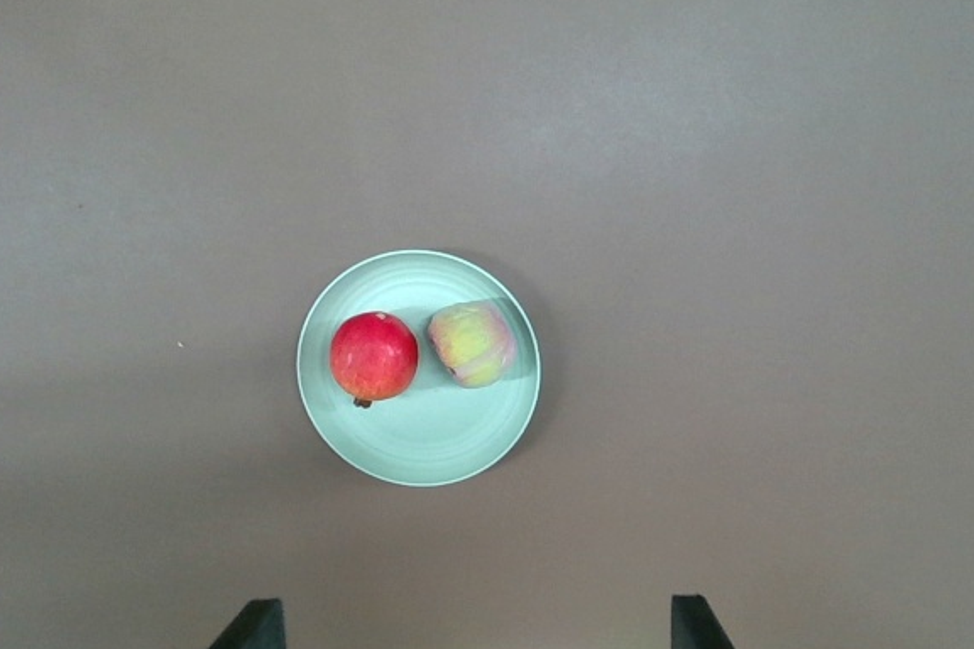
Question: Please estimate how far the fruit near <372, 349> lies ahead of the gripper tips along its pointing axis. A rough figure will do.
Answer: ~40 cm

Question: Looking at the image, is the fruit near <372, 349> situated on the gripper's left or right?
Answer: left

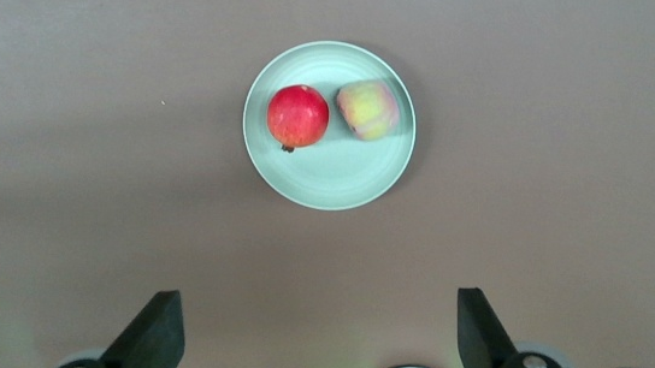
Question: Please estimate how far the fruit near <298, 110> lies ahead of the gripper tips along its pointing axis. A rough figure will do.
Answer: ~40 cm

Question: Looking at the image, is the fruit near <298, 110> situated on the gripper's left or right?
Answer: left

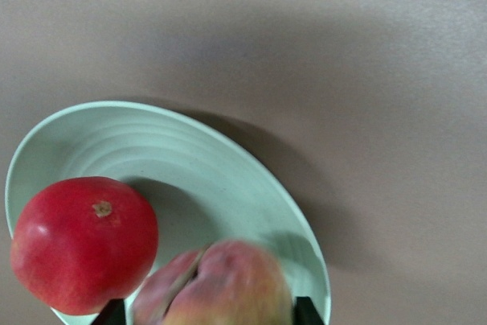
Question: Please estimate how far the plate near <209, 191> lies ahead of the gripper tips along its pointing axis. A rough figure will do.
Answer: ~3 cm

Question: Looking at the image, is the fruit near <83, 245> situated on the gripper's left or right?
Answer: left

